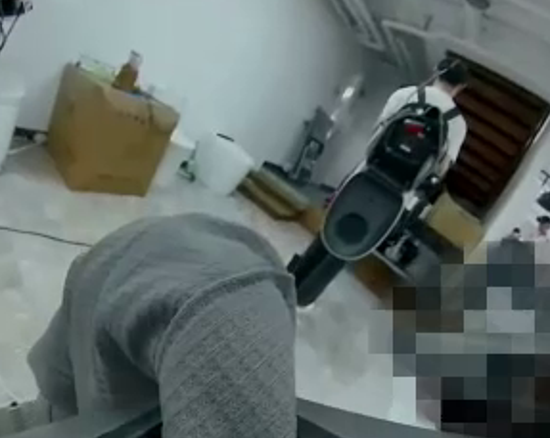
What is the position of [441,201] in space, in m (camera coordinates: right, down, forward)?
(1.667, -0.193, 2.825)

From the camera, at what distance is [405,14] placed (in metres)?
2.97

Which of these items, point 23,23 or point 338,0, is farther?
point 338,0

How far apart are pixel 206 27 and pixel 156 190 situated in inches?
59.45

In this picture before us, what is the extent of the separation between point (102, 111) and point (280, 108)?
261.5cm

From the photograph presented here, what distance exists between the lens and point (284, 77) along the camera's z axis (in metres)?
3.37

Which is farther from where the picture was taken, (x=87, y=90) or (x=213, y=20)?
(x=213, y=20)

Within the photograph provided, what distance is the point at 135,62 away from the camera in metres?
1.64

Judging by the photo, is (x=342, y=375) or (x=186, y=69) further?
(x=186, y=69)

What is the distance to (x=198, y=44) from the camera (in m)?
2.33

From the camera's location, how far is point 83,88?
142.0cm

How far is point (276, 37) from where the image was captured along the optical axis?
2.93m

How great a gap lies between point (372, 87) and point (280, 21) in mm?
2720

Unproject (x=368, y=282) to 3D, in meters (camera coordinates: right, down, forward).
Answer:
(0.974, 0.631, 2.946)

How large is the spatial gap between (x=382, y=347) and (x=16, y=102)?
272.8 cm

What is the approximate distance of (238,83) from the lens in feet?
9.54

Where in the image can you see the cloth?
[184, 318]

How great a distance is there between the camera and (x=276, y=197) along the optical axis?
349.2 cm
